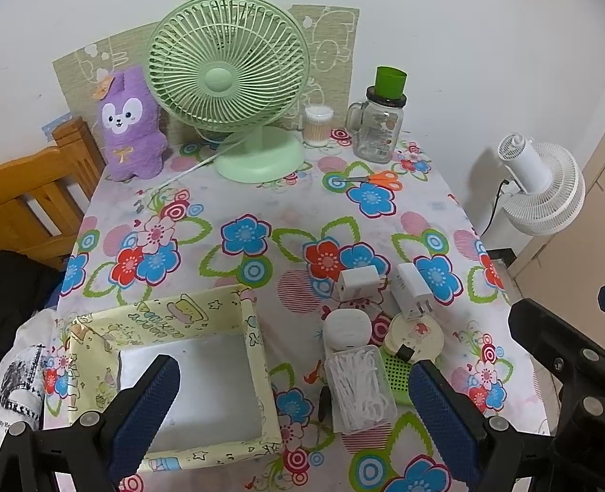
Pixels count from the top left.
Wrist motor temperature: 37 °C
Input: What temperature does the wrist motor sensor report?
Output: 37 °C
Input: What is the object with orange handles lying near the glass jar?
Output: A pair of scissors
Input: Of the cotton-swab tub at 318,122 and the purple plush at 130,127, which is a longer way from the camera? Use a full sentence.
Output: Comparing the purple plush at 130,127 and the cotton-swab tub at 318,122, the more distant object is the cotton-swab tub.
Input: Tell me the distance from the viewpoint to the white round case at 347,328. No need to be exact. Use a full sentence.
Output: Along the camera's viewing axis, the white round case at 347,328 is 30 centimetres out.
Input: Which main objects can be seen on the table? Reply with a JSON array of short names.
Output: ["desk fan", "plush toy", "container of cotton swabs", "glass jar with handle", "scissors", "open patterned box", "white plug adapters", "white round case", "cream disc", "clear box of white sticks"]
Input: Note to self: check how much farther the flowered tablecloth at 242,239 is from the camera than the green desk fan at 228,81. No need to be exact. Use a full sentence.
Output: The front-to-back separation from the green desk fan at 228,81 back to the flowered tablecloth at 242,239 is 11 centimetres.
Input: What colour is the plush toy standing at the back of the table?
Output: Purple
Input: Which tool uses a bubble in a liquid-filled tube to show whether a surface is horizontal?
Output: A spirit level
